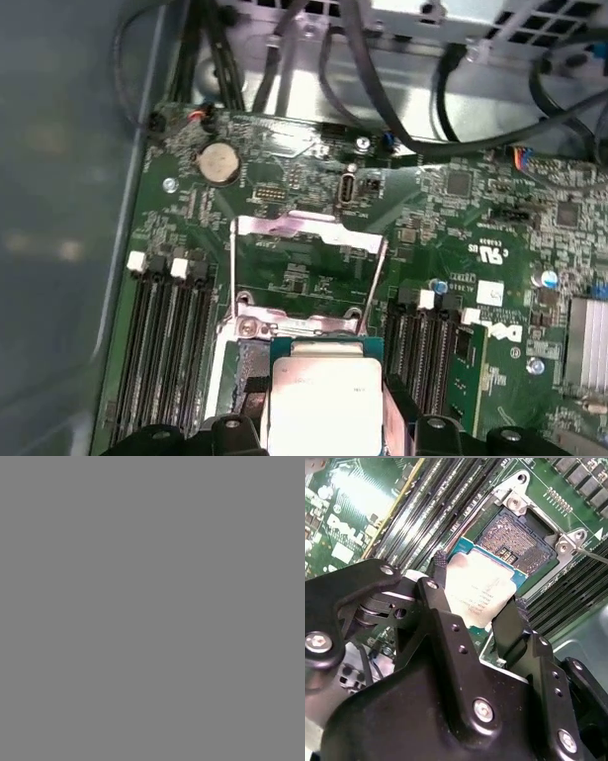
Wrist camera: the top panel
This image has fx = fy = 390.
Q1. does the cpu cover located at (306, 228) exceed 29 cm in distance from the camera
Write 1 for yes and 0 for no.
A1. 0

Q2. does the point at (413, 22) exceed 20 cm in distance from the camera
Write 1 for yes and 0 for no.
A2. 0

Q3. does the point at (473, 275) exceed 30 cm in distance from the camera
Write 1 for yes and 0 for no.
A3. 0

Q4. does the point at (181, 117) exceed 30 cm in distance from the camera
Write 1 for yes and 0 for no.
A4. 0

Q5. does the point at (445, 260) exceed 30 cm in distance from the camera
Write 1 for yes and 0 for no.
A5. 0

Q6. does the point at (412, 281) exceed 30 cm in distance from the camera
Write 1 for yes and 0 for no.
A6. 0

